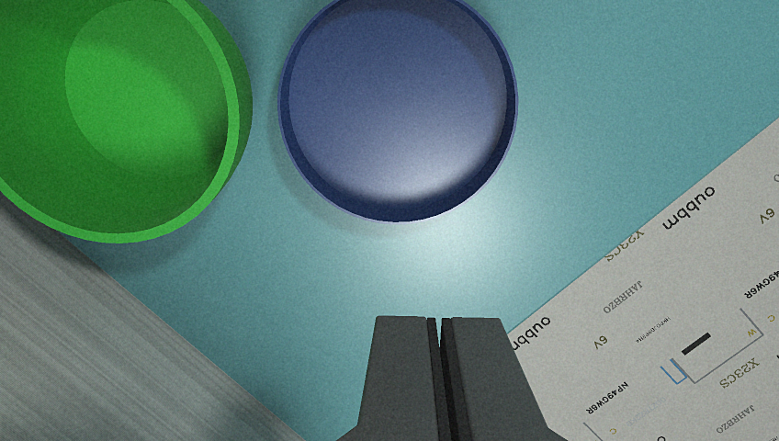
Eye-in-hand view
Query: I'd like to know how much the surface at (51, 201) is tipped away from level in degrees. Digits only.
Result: 88
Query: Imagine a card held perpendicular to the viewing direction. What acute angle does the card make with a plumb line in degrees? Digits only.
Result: 72
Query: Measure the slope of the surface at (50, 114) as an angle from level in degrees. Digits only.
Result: 74
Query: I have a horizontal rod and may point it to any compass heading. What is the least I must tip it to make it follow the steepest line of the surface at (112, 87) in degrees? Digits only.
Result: 0
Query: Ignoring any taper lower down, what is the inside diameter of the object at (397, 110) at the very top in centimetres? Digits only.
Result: 9.7
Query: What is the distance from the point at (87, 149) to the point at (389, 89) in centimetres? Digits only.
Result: 13.7
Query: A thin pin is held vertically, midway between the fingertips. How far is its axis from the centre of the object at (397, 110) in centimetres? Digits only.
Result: 2.8
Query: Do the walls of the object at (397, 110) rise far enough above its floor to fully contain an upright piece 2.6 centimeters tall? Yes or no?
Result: no
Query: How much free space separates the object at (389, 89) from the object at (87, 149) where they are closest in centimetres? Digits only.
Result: 1.0
